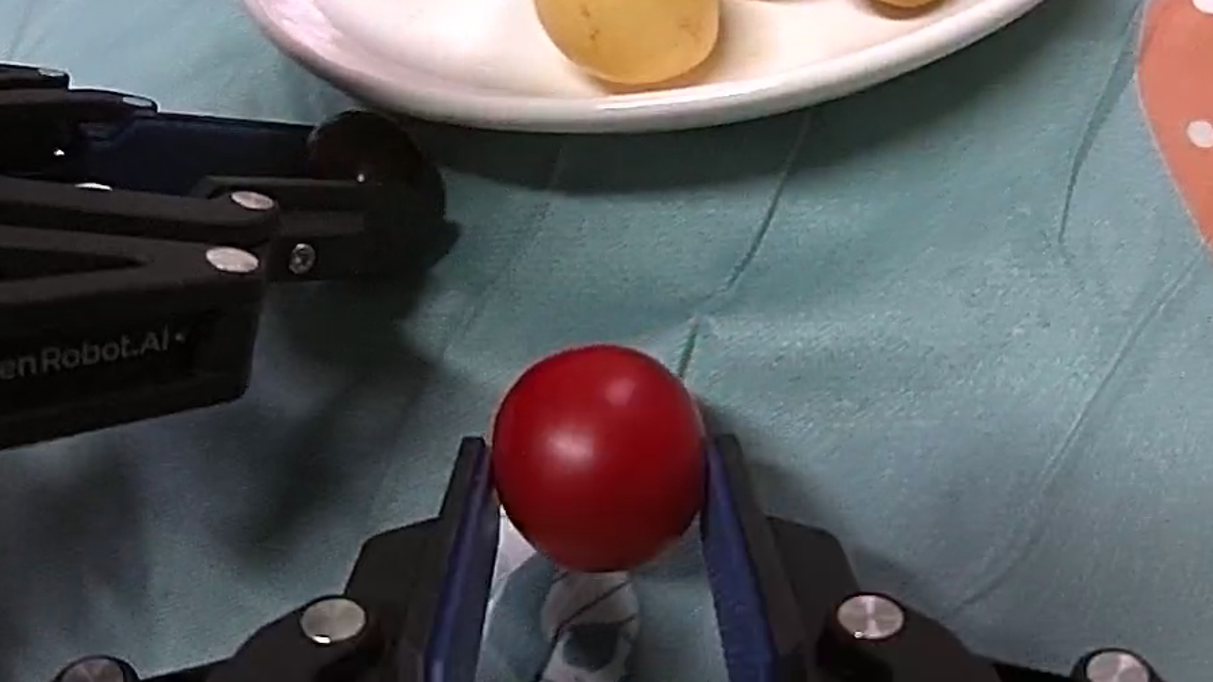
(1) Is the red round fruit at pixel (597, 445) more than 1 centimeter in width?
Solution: yes
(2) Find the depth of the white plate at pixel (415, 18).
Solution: Roughly 20.3 centimeters from the viewpoint.
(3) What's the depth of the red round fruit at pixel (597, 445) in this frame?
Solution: I'd say 10.9 centimeters.
